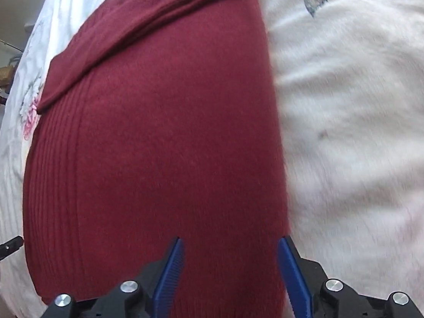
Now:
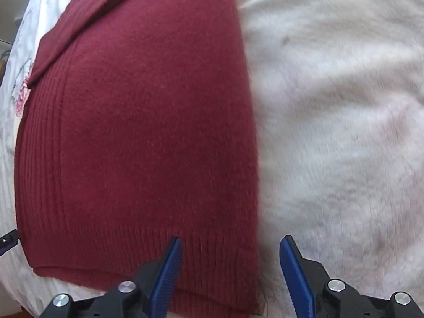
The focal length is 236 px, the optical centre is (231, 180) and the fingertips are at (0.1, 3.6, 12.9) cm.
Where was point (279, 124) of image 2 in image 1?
[310, 223]
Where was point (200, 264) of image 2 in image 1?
out of view
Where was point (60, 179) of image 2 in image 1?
[77, 226]
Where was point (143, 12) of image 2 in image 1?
[166, 62]
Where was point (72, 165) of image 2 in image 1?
[89, 216]
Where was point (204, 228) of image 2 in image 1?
[231, 304]
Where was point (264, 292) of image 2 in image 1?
out of view
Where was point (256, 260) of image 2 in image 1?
out of view
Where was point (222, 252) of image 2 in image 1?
out of view
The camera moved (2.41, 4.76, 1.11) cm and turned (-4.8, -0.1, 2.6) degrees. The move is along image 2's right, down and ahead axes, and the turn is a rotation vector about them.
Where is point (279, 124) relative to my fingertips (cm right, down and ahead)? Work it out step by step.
Same point in image 1: (310, 223)
Lens distortion: small
Corrected for the turn = (310, 223) rotated by (4.8, 0.1, -2.6) degrees = (311, 199)
Disparity in y = 199 − 124 = 75 px
Pixels from centre = 199 − 180 = 19 px
Depth = (focal length × move down − pixels from centre × move ahead) ÷ disparity = (236 × 4.76 − 19 × 1.11) ÷ 75 = (1123.36 − 21.09) ÷ 75 = 1102.27 ÷ 75 = 14.7 cm
Right of the camera ≈ 3.1 cm
Down from the camera ≈ -3.6 cm
Offset = (right, down, depth) − fingertips = (3.1, -3.6, 14.7) − (0.1, 3.6, 12.9) = (3.0, -7.2, 1.8) cm
Would the fingertips close on that exact spot? no
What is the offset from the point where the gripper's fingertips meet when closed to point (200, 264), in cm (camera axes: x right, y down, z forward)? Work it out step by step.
Same point in image 1: out of view, so can't triangulate
Estimated depth ≈ 16.1 cm
Right of the camera ≈ -2.3 cm
Down from the camera ≈ 6.0 cm
Offset = (right, down, depth) − fingertips = (-2.3, 6.0, 16.1) − (0.1, 3.6, 12.9) = (-2.4, 2.4, 3.2) cm
Would the fingertips close on that exact spot? no
